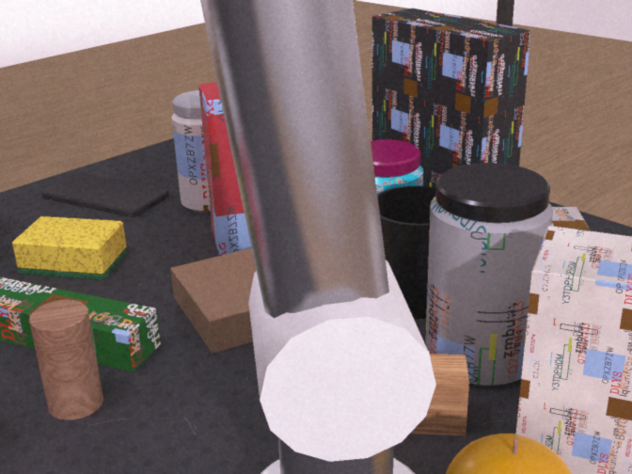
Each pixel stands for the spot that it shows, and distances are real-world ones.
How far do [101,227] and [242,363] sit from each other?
0.249 m

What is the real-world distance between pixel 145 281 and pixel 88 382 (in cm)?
20.4

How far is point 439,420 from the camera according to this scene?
0.590 m

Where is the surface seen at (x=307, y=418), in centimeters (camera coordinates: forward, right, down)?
(40.3, -0.4, 8.8)

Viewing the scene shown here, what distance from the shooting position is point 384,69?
36.08 inches

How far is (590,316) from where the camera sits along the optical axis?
18.80 inches

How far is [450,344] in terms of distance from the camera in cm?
63.4

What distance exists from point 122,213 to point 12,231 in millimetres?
123

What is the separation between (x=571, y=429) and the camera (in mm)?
514

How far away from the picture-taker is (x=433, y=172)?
2.961 feet

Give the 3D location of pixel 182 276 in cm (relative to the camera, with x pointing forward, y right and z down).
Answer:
(74.6, -12.0, 3.5)

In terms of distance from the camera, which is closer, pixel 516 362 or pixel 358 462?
pixel 358 462

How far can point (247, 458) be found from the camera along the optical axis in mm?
577

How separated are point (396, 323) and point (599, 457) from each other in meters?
0.208

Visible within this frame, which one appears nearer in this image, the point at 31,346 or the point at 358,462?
the point at 358,462

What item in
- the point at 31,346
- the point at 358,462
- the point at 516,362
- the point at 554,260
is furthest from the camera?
the point at 31,346

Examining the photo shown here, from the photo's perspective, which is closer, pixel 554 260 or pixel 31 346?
pixel 554 260

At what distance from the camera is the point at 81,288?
798 mm

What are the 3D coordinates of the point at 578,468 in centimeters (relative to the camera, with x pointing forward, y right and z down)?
(52.4, 16.3, 14.4)

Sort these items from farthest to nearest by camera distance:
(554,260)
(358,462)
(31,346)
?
(31,346), (554,260), (358,462)

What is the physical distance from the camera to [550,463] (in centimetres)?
47.0

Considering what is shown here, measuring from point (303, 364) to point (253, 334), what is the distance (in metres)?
0.060

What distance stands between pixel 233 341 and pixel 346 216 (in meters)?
0.345
